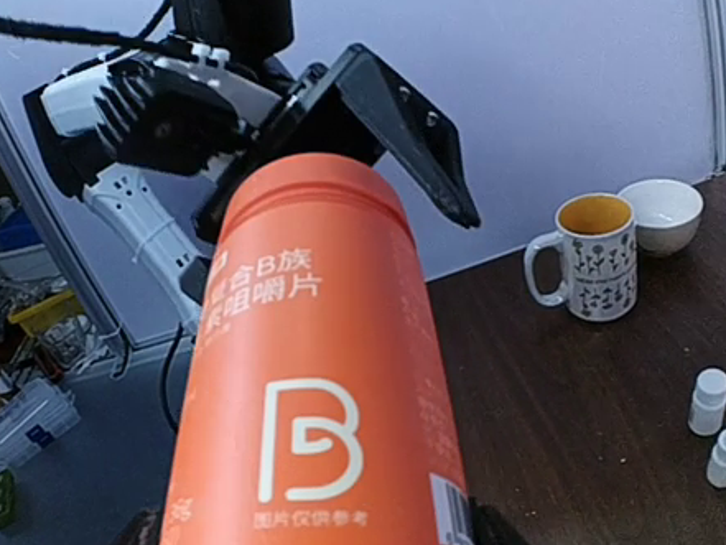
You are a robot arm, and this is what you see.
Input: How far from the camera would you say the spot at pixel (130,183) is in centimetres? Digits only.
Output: 52.8
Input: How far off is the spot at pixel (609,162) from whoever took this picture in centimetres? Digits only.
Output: 77.8
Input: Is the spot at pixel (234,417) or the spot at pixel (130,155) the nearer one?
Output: spot at pixel (234,417)
